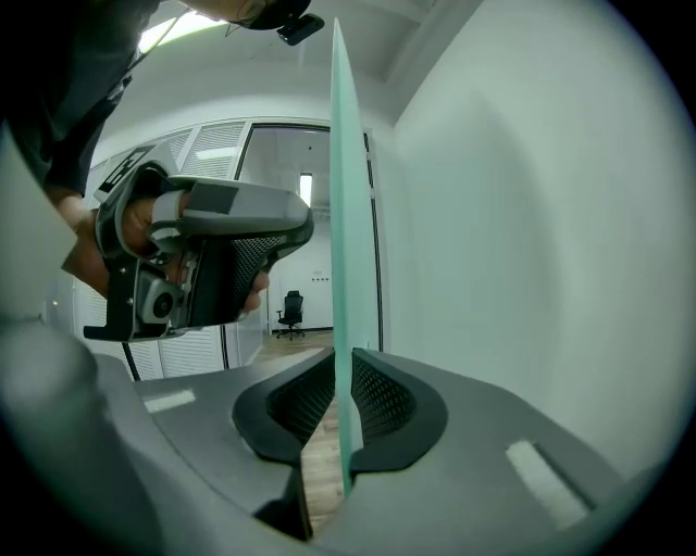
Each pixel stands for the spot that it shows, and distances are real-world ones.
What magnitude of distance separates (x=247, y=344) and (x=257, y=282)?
234.9 centimetres

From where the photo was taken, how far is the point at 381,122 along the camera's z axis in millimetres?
979

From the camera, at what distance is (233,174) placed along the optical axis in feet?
2.339

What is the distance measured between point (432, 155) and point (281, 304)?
11.638 feet

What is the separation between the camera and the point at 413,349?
83.2cm

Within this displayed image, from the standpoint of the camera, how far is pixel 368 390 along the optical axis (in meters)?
0.091

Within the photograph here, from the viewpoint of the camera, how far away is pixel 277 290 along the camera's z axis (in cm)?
340.0

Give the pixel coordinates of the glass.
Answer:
[343, 216]

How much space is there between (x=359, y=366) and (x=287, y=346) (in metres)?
2.944

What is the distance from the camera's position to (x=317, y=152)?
2.184 metres

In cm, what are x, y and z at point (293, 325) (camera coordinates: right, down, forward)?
(-119.2, 109.1, 328.2)

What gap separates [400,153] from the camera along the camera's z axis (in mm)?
967

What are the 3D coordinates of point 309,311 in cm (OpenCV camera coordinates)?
(-89.9, 83.9, 356.6)

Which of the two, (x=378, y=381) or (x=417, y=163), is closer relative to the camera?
(x=378, y=381)

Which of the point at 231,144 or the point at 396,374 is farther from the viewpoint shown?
the point at 231,144

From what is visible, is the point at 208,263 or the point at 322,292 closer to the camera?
the point at 208,263

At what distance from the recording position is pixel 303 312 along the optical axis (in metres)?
3.531

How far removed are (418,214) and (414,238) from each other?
14.0 centimetres
